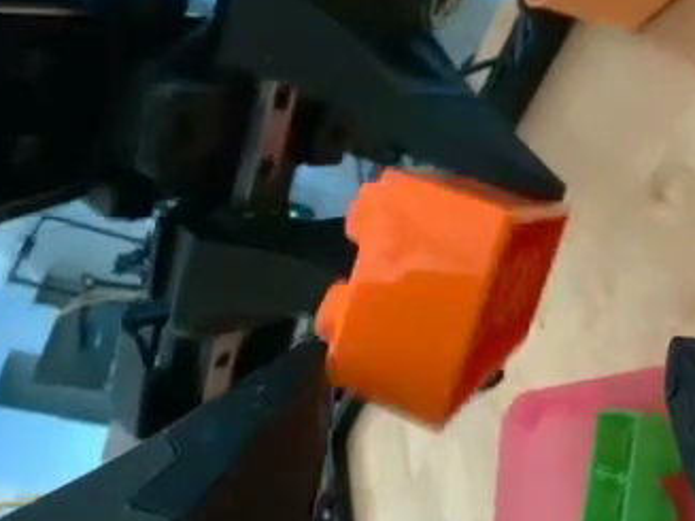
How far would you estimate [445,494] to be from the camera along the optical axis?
54.3 cm

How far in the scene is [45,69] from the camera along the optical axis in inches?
6.45

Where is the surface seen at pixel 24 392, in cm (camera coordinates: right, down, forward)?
(-180.5, 74.6, 421.2)

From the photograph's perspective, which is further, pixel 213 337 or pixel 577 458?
pixel 577 458

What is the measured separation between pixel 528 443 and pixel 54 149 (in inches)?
11.17

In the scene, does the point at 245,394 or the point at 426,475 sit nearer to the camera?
the point at 245,394

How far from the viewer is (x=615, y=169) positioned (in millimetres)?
444

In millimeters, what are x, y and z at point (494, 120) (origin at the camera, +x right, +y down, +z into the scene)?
(31, -29, 141)

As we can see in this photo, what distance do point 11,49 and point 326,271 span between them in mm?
81

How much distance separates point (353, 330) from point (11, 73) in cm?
10.7

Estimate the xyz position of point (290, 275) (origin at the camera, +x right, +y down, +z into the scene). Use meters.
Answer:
(-0.013, 0.003, 0.168)

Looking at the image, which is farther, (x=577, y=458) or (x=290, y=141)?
(x=577, y=458)

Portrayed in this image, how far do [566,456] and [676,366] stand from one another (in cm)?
28.7

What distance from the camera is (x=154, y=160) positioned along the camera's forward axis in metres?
0.176

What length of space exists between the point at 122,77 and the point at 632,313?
0.315 m

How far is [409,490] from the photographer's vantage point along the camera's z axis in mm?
609

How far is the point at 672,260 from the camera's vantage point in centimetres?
36.5

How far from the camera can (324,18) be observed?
146 millimetres

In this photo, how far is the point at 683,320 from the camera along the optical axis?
345 mm

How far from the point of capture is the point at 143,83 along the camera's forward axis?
175mm

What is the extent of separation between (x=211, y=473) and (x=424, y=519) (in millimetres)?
542

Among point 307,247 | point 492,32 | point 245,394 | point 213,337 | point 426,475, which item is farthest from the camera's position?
point 492,32

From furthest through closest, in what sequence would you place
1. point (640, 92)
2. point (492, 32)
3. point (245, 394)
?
point (492, 32), point (640, 92), point (245, 394)
